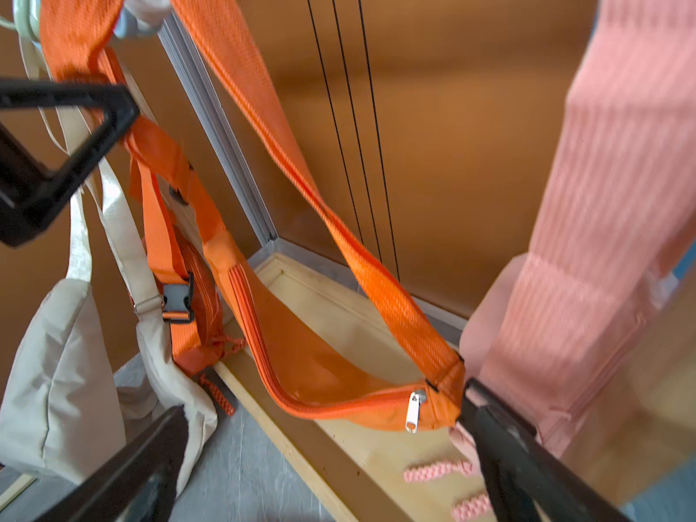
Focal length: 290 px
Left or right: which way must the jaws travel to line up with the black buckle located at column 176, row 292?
Left
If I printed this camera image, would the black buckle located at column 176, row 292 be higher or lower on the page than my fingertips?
Higher
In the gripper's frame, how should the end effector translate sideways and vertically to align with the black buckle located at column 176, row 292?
20.7cm to the left, 12.6cm down
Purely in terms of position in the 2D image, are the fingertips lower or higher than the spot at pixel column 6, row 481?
Higher
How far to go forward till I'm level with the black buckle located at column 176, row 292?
About 26.0cm
